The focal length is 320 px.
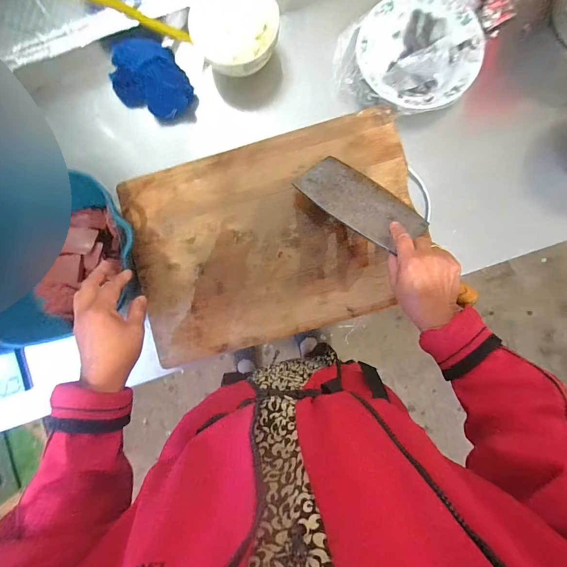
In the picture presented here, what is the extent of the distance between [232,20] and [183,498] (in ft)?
2.231

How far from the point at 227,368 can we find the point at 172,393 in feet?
0.867

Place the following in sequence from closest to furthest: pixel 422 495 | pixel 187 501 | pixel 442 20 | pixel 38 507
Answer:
pixel 422 495
pixel 187 501
pixel 38 507
pixel 442 20

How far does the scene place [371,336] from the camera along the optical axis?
1294mm

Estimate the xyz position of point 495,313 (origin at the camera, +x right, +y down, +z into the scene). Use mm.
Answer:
(796, 109, 1199)

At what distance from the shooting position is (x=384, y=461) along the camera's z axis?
0.767 feet

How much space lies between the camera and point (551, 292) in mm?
1214

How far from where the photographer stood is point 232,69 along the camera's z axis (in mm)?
508

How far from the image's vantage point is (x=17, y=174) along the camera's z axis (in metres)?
0.660

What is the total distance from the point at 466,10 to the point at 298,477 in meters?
0.714

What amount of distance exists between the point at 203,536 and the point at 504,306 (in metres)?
1.327

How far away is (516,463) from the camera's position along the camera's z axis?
0.257 m

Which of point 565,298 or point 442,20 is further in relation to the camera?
point 565,298

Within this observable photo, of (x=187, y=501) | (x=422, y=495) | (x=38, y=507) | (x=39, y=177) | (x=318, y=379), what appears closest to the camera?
(x=422, y=495)

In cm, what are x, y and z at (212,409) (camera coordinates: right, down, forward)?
(-10.3, 18.3, 46.9)

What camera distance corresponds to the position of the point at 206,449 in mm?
309

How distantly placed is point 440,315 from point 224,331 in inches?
12.96

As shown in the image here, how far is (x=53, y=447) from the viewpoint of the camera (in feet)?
1.041

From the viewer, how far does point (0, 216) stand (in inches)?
25.59

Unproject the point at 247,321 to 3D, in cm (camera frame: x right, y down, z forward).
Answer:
(-6.2, 6.2, 53.7)

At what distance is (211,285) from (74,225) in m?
0.236

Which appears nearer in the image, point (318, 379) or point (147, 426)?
point (318, 379)

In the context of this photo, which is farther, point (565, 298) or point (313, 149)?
point (565, 298)
